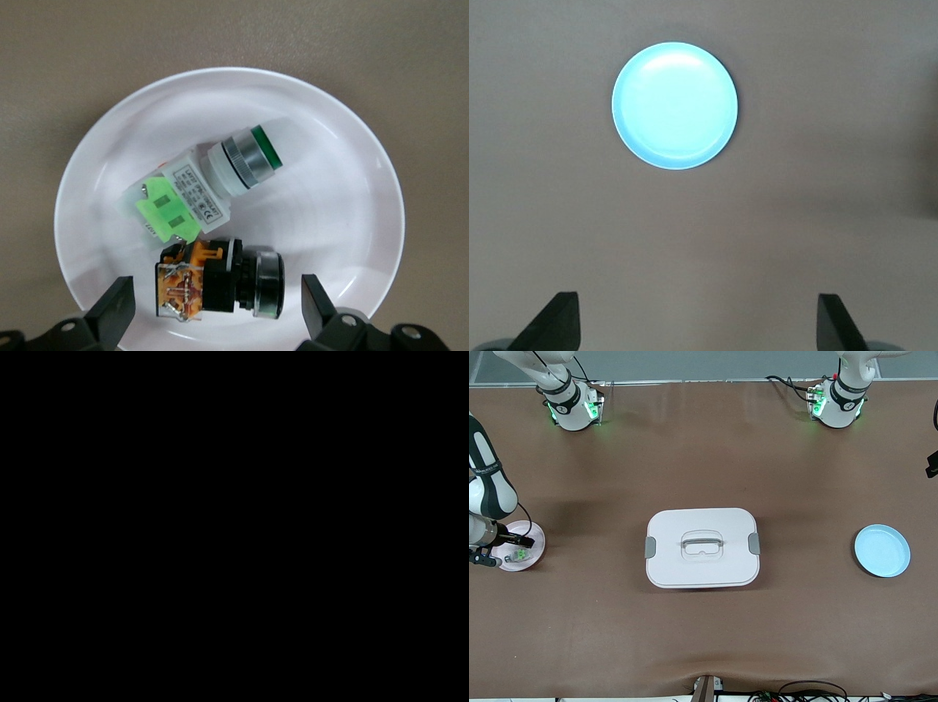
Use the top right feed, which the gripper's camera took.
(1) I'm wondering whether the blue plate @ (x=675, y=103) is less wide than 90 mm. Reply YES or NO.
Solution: NO
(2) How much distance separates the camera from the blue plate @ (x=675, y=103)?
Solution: 599 mm
